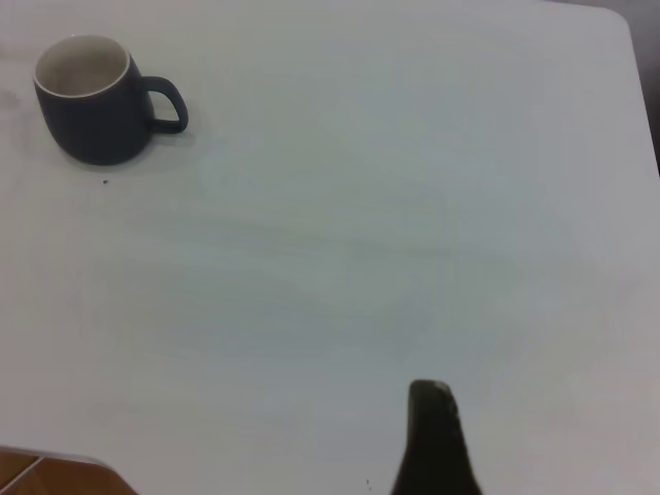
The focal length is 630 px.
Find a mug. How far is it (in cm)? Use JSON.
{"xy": [93, 92], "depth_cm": 55.1}
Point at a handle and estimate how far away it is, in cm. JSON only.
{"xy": [159, 85], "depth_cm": 54.7}
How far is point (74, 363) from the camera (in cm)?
48.7
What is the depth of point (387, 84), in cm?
64.9
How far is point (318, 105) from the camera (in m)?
0.63
